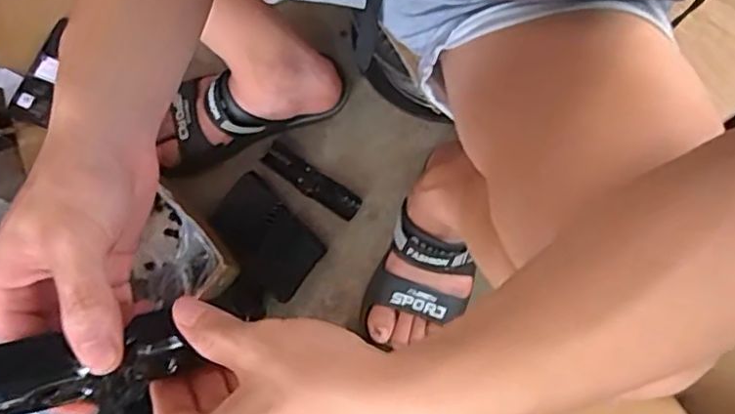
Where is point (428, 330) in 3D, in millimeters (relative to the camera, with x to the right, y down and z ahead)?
(68, 137, 683)

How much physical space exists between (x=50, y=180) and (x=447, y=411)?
8.36 inches

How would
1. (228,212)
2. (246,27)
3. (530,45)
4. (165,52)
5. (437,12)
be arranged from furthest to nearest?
(228,212) > (246,27) > (437,12) > (530,45) > (165,52)

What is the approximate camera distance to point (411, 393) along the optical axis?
21.2 cm

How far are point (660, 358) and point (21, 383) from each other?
0.878 ft

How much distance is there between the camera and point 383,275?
0.697 m

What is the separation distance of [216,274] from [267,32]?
25.4 cm

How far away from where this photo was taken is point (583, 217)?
0.880ft

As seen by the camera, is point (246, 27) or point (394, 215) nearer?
point (246, 27)

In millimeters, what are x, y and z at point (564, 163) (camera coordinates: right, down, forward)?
(100, -22, 314)

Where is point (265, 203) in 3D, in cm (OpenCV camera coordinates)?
(-11.9, -0.4, 71.8)

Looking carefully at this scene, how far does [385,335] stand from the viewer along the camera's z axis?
681mm

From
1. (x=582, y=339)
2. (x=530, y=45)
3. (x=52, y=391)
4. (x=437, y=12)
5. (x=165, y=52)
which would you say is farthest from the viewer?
(x=437, y=12)

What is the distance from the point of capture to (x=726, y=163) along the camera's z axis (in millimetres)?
243

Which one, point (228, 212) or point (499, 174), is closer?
point (499, 174)

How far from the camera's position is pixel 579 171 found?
11.81 inches

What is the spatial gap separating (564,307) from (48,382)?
22.8cm

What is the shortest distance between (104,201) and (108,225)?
0.039 ft

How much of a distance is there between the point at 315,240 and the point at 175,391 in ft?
1.421

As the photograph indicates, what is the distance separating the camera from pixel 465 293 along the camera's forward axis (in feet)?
2.255

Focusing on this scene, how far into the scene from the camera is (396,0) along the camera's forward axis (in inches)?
20.82

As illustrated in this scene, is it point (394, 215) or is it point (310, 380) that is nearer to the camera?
point (310, 380)

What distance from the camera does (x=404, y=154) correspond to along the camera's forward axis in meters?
0.750
